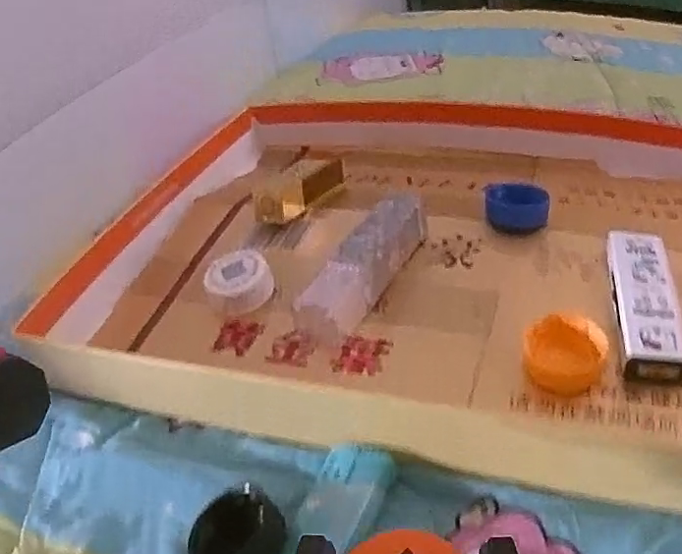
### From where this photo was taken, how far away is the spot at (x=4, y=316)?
313 mm

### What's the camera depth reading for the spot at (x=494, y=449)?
163 mm

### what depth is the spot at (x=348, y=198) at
318 mm

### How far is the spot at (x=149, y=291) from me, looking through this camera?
286 mm

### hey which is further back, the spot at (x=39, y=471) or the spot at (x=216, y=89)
the spot at (x=216, y=89)

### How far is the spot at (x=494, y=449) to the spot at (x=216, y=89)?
434 mm

